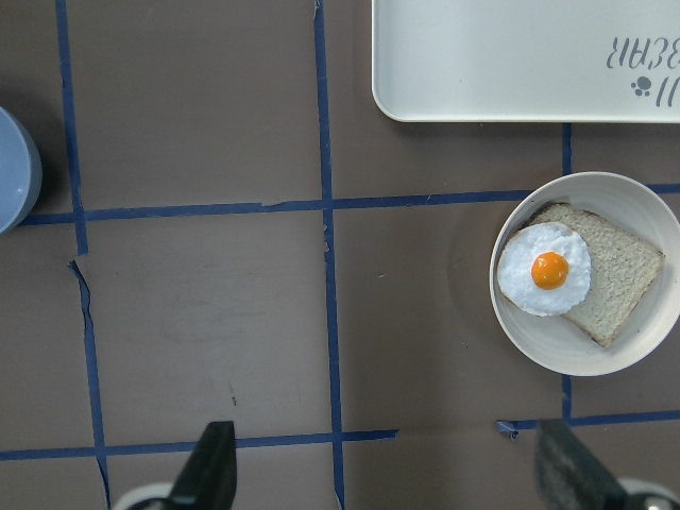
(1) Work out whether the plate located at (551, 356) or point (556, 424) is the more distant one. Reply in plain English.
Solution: For the plate located at (551, 356) versus point (556, 424), the deeper object is the plate located at (551, 356).
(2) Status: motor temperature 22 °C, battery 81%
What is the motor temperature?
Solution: 22 °C
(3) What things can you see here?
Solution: Bread, fried egg, white bowl, white tray, light blue dish, blue tape, gripper fingers
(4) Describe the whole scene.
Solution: A grey-brown surface is marked with a grid of blue tape. A white bowl on the right holds a slice of bread and a fried egg, with part of a white tray above it and part of a light blue dish at the left edge. Dark gripper fingers show at the bottom.
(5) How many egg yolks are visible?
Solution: One
